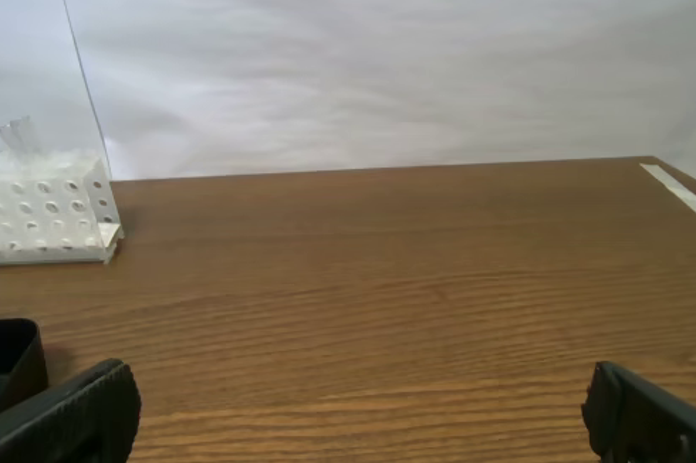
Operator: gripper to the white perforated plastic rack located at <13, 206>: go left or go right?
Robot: Left
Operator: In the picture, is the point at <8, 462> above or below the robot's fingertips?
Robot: Below
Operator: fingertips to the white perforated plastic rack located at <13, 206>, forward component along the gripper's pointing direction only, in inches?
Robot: Roughly 11.7 in
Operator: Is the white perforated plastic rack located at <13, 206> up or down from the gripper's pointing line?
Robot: Down
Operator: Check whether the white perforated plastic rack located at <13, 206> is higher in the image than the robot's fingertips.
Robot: Yes
